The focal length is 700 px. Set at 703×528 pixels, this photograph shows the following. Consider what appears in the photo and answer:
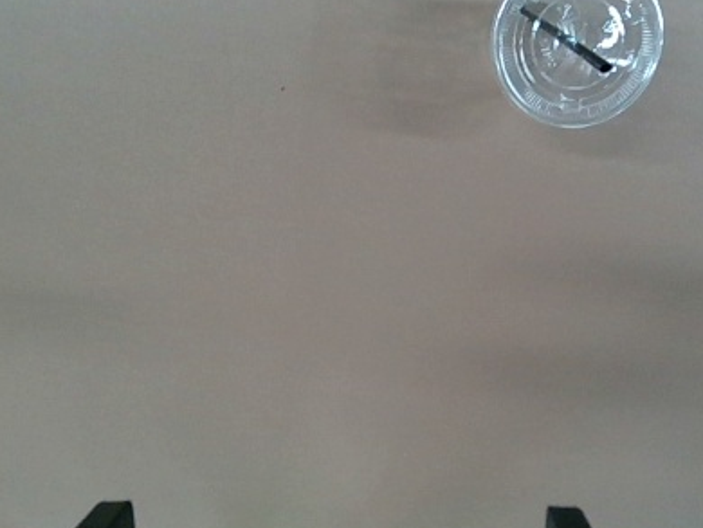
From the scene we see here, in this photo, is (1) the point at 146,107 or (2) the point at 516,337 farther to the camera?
(2) the point at 516,337

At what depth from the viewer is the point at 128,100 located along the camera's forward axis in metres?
0.563

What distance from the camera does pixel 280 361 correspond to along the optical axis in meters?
0.624

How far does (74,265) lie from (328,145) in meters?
0.243

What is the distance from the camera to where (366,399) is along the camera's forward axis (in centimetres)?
63.0

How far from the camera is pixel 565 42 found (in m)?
0.397

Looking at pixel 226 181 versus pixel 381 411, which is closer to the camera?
pixel 226 181

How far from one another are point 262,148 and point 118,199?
0.129 metres

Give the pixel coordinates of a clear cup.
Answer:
[579, 36]

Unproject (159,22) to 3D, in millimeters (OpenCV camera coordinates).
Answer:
(-146, -185, 543)

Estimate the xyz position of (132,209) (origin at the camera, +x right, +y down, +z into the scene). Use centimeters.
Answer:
(-18.1, -4.5, 59.0)

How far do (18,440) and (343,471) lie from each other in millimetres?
305

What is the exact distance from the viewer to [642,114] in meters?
0.539

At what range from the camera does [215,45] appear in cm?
54.5

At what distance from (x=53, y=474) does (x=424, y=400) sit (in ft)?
1.185

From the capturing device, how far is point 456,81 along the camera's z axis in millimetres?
541

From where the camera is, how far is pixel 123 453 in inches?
26.17

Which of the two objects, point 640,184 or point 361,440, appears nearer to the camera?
point 640,184
